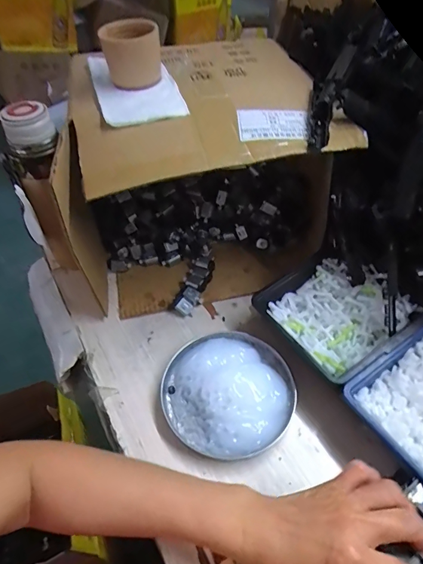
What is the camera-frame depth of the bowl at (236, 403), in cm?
41.5
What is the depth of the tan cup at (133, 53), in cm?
41.2
